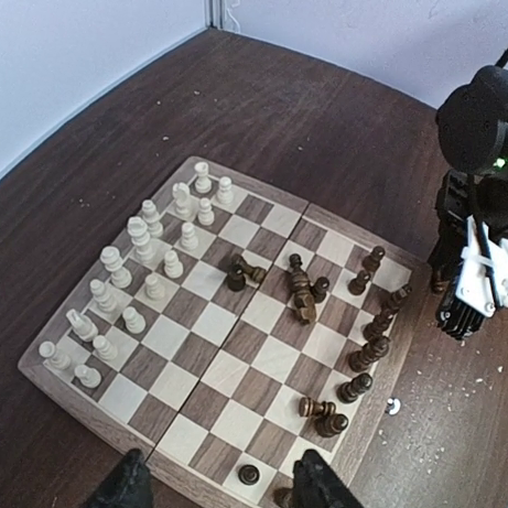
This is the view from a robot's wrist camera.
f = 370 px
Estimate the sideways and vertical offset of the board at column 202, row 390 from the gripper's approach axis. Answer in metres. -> left: 0.016m, down: 0.109m
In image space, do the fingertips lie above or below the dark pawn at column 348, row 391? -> below
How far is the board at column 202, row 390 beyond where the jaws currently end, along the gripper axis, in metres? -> roughly 0.154m
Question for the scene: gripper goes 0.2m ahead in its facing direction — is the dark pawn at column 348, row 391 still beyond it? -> no
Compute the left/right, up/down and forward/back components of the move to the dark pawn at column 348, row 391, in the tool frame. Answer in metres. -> right: 0.094m, down: 0.097m, forward: 0.135m
